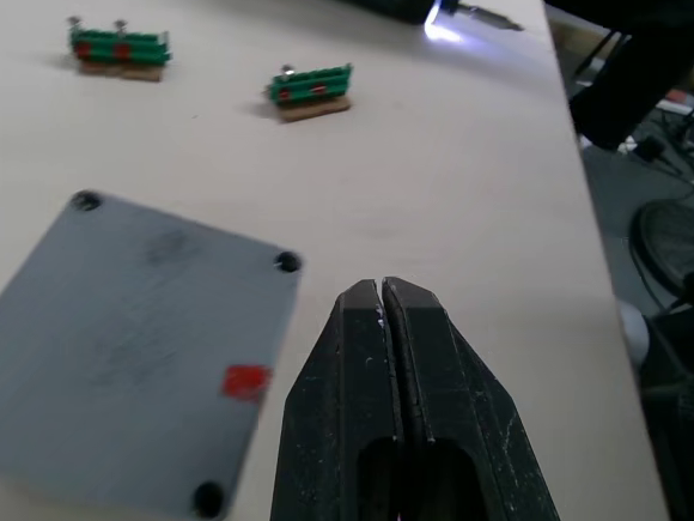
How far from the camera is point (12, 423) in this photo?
0.105m

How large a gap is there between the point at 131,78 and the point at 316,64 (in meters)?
0.112

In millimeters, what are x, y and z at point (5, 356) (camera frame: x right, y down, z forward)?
(-83, 23, 112)

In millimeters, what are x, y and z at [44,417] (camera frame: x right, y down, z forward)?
(-70, 36, 107)

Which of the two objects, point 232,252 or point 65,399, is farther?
point 232,252

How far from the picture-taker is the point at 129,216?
0.143 m

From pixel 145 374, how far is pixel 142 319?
1.6 centimetres

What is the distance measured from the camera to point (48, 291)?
0.405 feet

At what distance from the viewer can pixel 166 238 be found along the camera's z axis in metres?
0.142

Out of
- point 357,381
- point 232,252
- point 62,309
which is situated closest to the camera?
point 357,381

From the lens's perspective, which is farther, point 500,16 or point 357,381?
point 500,16

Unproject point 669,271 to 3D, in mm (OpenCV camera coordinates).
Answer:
(860, 28, 1266)

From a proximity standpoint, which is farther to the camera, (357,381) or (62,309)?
(62,309)

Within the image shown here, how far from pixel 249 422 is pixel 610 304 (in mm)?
210

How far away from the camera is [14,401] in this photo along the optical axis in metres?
0.107

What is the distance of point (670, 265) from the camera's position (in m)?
1.281

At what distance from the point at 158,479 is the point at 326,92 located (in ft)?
0.730

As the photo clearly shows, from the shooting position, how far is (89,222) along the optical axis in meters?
0.138

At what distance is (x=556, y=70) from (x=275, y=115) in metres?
0.245

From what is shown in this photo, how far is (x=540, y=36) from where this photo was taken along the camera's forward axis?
0.398m

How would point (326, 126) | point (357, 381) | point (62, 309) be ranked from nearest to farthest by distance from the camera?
point (357, 381) < point (62, 309) < point (326, 126)

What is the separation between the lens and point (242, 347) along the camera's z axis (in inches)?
5.04
